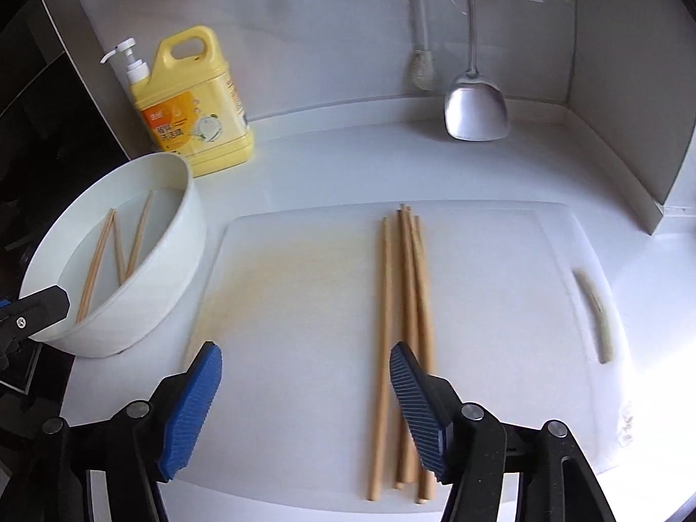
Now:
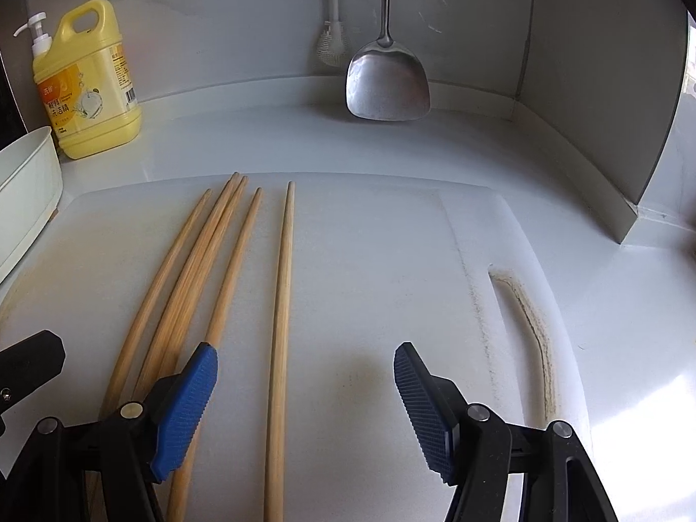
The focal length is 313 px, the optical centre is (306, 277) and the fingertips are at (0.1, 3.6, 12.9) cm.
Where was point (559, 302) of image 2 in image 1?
[613, 290]
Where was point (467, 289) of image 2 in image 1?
[564, 291]
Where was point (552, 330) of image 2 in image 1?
[611, 310]
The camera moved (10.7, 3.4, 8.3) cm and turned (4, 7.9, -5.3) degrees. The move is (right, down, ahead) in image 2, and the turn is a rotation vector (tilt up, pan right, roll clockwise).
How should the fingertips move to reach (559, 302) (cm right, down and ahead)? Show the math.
Same point in image 1: (613, 290)
Lens distortion: too large to triangulate
Estimated depth ≈ 15.1 cm
Right of the camera ≈ 16.2 cm
Down from the camera ≈ 1.6 cm
Offset = (right, down, depth) - fingertips = (16.2, 1.6, 15.1) - (0.1, 3.6, 12.9) = (16.1, -2.0, 2.2) cm
Would closing now pinch that exact spot? no
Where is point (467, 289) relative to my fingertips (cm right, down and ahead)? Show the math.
Same point in image 1: (564, 291)
Lens distortion: too large to triangulate
Estimated depth ≈ 15.1 cm
Right of the camera ≈ 8.6 cm
Down from the camera ≈ 0.7 cm
Offset = (right, down, depth) - fingertips = (8.6, 0.7, 15.1) - (0.1, 3.6, 12.9) = (8.5, -2.9, 2.2) cm
Would closing now pinch that exact spot? no
